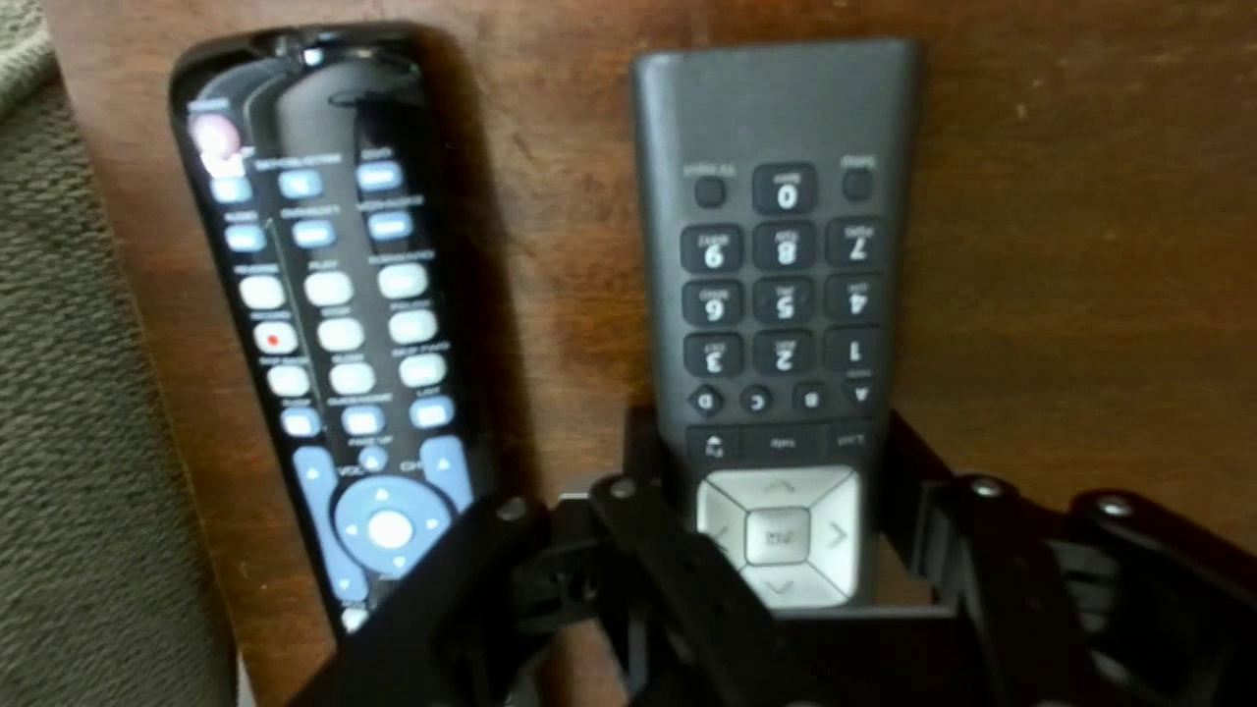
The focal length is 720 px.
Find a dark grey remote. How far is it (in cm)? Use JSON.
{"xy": [774, 124], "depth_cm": 12.0}
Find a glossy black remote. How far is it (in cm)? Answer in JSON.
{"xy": [299, 101], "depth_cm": 13.2}
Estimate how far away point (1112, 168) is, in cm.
15.5
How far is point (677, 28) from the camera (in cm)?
14.7
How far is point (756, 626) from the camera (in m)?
0.084
